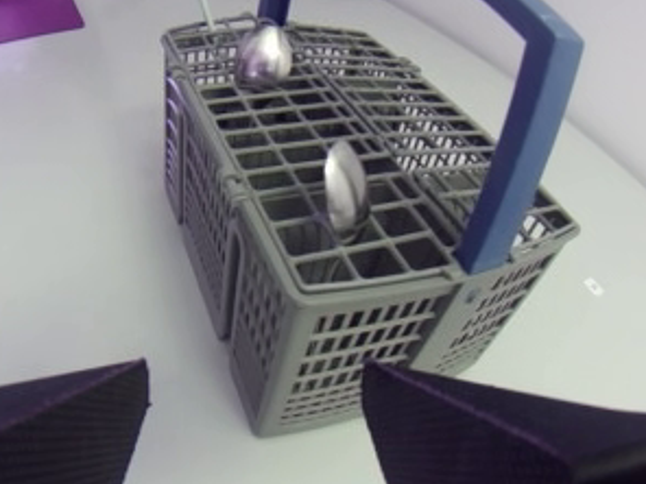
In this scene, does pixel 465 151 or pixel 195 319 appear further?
pixel 195 319

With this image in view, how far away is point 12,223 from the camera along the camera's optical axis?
29.7 cm

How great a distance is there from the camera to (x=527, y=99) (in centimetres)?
13.5

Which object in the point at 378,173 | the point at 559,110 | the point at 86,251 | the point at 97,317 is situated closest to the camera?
the point at 559,110

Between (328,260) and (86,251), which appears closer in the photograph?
(328,260)

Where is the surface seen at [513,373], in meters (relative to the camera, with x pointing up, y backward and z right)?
(-0.084, -0.296, 0.125)

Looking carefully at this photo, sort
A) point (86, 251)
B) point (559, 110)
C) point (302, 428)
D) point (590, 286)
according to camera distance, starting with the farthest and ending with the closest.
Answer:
point (590, 286), point (86, 251), point (302, 428), point (559, 110)

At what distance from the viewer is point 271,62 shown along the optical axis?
0.231 metres

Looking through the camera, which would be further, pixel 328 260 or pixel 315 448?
pixel 315 448

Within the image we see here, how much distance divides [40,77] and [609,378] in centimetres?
59.6

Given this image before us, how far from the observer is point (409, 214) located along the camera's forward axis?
194 mm

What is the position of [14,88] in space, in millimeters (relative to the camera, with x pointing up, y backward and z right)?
(163, -424, -315)

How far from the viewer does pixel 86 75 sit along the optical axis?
465 mm

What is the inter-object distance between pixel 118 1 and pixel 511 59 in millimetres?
608

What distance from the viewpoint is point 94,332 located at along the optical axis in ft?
0.836

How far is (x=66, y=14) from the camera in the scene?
59.2 centimetres

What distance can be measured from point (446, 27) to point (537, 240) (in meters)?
0.696

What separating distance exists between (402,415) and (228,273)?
0.453ft

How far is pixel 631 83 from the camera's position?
20.93 inches

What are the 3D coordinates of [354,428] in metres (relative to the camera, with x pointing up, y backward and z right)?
(-0.098, -0.249, 0.018)

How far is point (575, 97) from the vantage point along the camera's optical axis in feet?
2.016

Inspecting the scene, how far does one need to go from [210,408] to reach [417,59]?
0.567 m

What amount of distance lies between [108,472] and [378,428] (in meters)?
0.058
